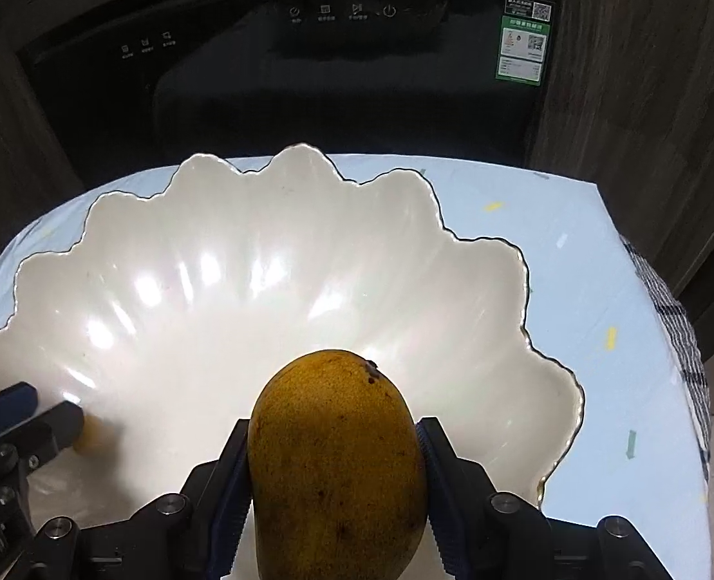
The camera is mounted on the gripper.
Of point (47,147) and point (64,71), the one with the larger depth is point (47,147).
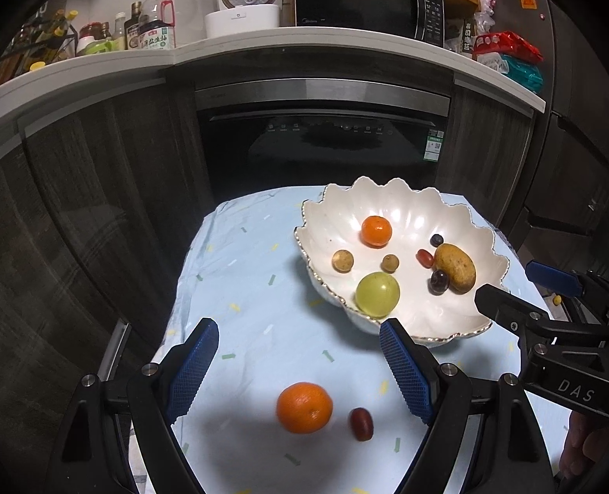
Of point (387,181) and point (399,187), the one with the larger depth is point (387,181).
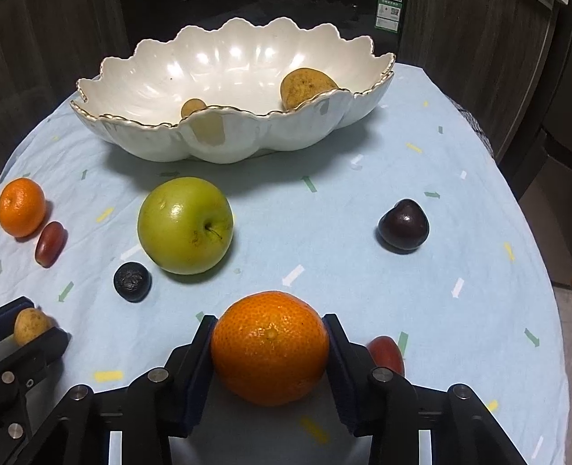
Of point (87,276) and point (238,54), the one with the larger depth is point (238,54).
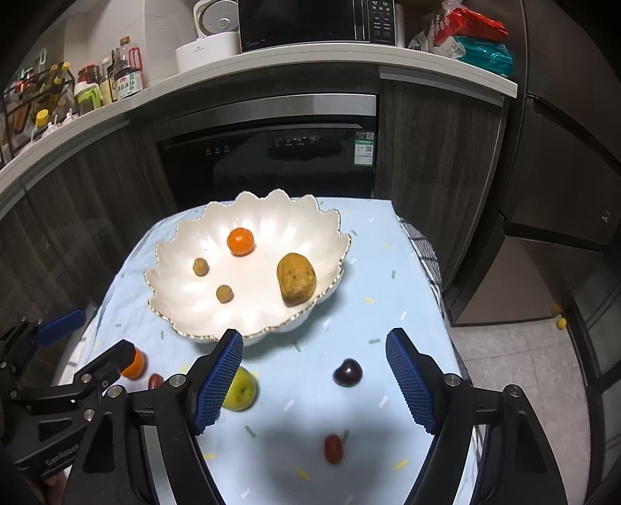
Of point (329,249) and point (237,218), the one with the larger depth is point (237,218).
